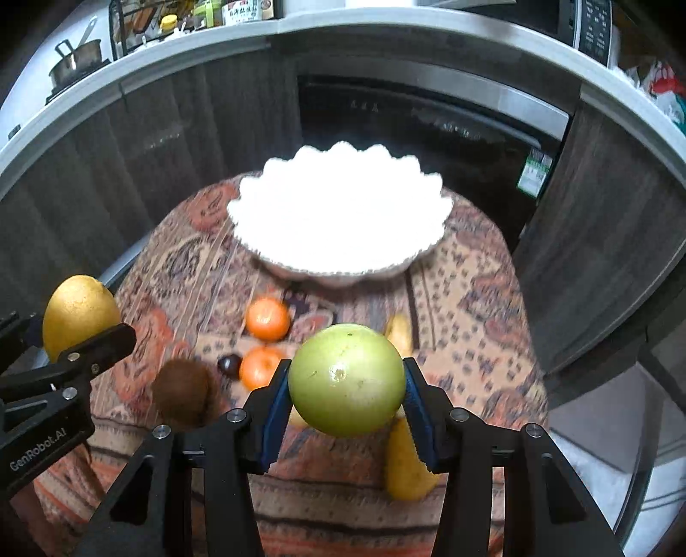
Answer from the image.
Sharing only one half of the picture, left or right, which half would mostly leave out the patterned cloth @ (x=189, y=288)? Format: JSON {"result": "right"}
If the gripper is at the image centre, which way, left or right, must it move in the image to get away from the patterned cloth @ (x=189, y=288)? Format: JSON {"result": "right"}
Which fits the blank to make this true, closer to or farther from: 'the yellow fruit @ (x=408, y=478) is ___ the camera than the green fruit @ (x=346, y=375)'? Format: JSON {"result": "farther from"}
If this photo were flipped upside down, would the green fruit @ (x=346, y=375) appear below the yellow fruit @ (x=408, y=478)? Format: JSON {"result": "yes"}
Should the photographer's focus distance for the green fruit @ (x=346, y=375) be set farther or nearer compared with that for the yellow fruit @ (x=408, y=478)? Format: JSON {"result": "nearer"}
